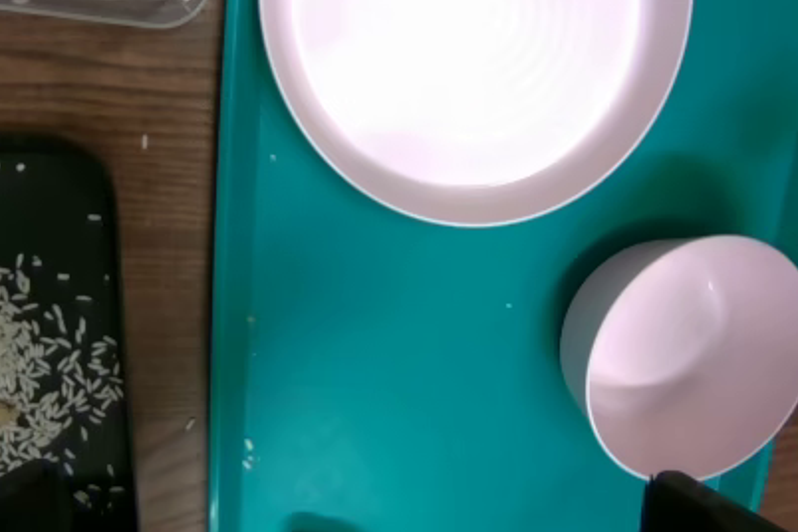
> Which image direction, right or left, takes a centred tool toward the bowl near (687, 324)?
right
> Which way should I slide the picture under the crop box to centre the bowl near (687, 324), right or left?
left
